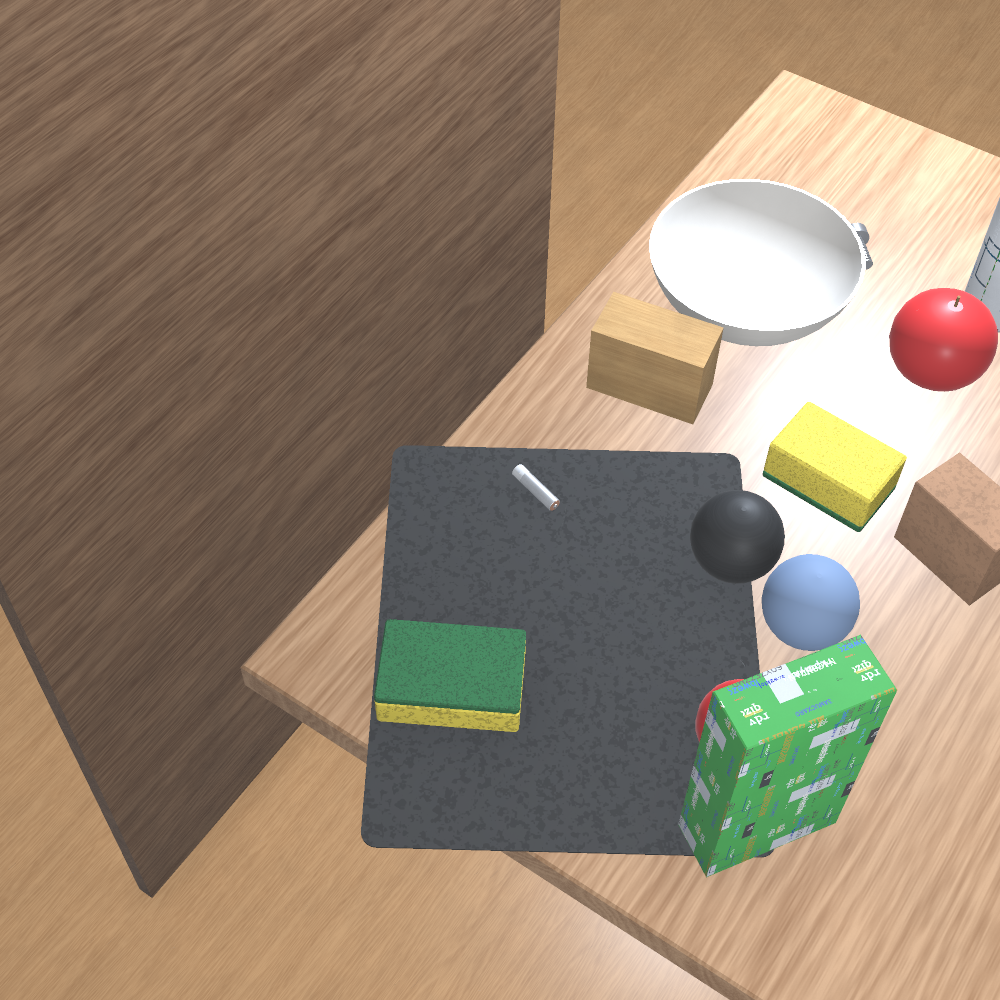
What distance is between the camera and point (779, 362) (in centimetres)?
119.4

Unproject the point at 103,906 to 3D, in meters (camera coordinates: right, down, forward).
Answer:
(-0.466, 0.477, 1.727)

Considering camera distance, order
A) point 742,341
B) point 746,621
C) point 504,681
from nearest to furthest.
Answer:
point 504,681 < point 746,621 < point 742,341

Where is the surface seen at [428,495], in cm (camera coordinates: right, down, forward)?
(-5.4, -0.3, 110.9)

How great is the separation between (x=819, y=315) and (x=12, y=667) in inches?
47.47

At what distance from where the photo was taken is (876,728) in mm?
847

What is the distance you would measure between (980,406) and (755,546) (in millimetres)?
277

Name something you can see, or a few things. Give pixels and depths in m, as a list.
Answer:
- bowl (756,260): 1.254 m

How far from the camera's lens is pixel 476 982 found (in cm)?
167.9

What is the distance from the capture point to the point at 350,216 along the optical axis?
1.384m

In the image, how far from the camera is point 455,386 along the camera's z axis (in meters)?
1.782

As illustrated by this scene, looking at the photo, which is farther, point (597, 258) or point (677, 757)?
point (597, 258)

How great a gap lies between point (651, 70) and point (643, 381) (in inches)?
66.15

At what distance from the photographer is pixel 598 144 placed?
2543 millimetres

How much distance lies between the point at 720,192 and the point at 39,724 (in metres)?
1.135

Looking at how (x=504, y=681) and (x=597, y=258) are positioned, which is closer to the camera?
(x=504, y=681)

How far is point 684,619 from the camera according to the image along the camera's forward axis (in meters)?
1.046

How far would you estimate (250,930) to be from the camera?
171.2 centimetres
